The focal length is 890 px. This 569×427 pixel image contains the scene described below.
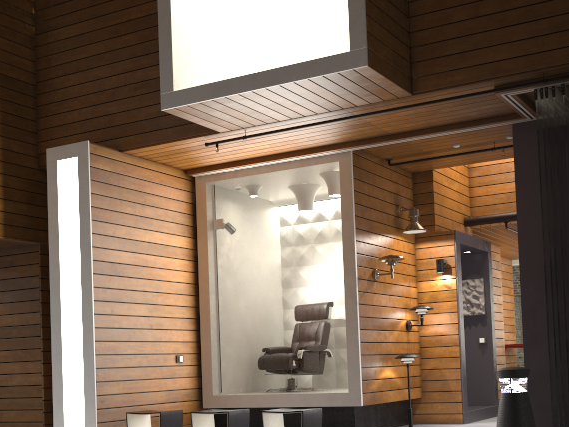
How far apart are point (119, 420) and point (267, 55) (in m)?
4.06

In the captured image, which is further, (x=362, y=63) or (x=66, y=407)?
(x=66, y=407)

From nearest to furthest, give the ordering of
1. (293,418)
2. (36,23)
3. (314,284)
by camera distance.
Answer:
(293,418) → (36,23) → (314,284)

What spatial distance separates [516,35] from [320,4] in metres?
2.53

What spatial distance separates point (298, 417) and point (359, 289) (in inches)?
63.2

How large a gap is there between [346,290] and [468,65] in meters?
2.79

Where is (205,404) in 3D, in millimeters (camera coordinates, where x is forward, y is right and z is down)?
(9997, -909, 2183)

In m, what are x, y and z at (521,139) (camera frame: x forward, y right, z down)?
(8.72, 2.30, -0.71)

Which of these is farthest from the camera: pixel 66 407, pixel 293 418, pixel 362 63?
pixel 293 418

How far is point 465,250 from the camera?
11.4 meters

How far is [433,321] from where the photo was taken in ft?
34.6

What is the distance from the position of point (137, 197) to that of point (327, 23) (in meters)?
2.67

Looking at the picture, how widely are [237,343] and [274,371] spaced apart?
22.2 inches

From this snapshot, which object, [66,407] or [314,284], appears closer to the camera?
[66,407]

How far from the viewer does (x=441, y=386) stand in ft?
34.1

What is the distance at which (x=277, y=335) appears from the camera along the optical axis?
11.4 m

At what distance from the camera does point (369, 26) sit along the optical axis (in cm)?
716

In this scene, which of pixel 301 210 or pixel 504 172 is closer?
pixel 301 210

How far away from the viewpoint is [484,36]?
7563mm

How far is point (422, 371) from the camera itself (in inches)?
415

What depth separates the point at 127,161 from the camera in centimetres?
948

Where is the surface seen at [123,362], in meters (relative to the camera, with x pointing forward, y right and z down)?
(8.99, -1.65, 1.52)

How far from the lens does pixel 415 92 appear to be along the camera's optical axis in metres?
7.81
